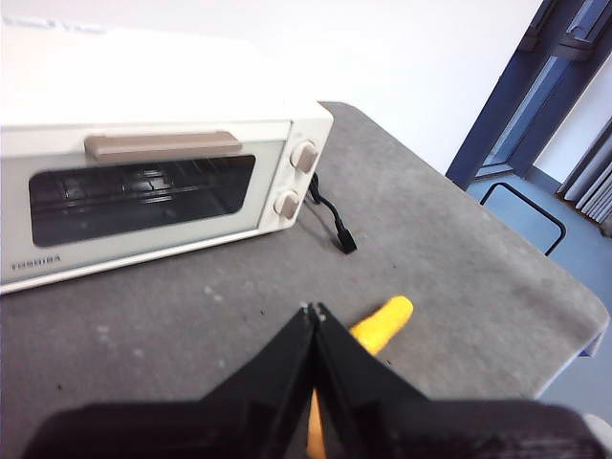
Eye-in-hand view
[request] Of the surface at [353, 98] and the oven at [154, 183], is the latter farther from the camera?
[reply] no
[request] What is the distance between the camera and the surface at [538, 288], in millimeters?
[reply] 752 millimeters
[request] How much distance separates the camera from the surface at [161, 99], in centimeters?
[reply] 40 centimeters
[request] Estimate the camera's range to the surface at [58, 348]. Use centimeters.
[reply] 41 centimeters
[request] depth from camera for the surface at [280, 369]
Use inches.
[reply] 4 inches
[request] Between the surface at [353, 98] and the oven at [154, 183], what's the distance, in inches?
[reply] 33 inches
